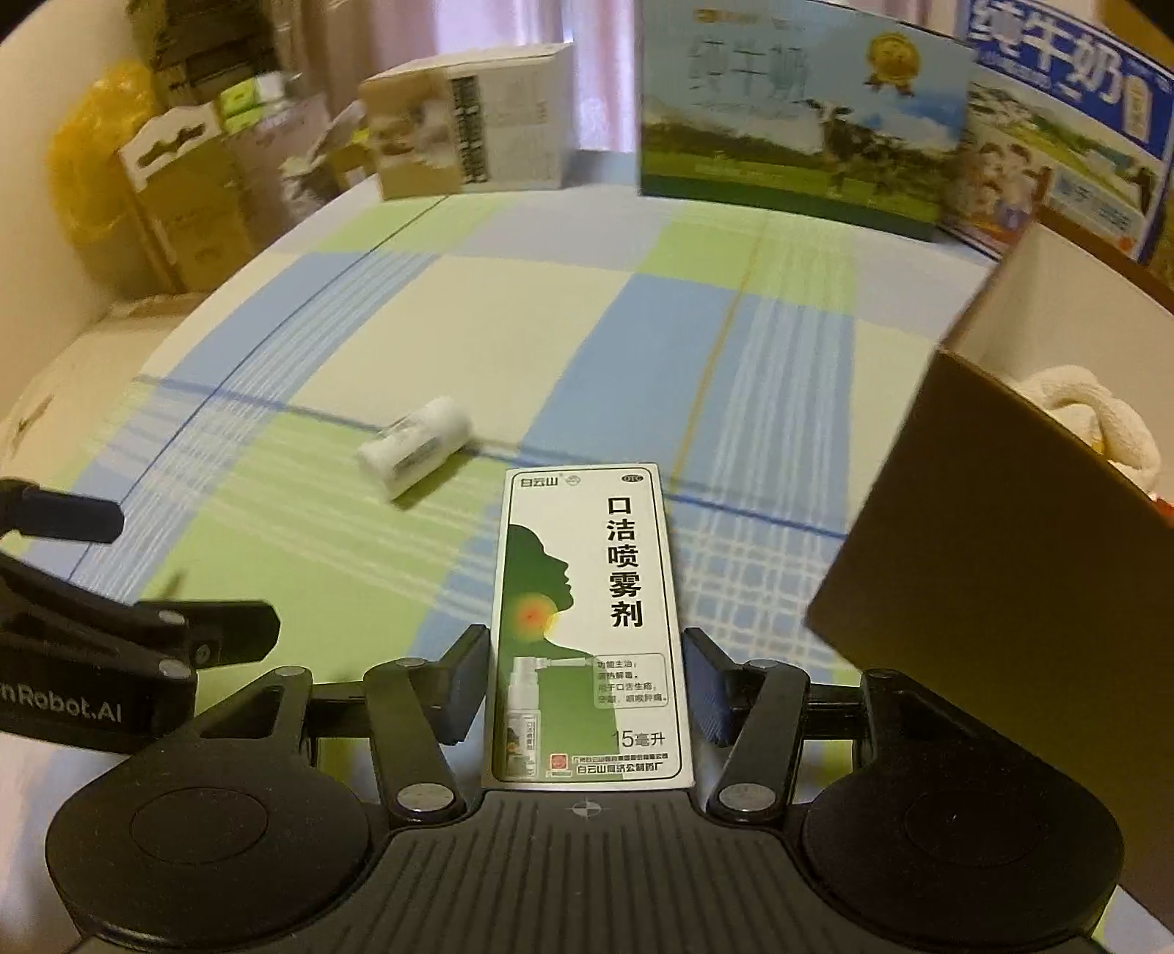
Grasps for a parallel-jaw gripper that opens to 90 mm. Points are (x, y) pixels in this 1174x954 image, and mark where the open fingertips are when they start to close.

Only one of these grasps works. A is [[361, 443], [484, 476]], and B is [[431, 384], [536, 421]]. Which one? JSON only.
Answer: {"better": "A", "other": "misses"}

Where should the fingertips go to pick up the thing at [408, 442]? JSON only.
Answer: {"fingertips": [[364, 438], [462, 503]]}

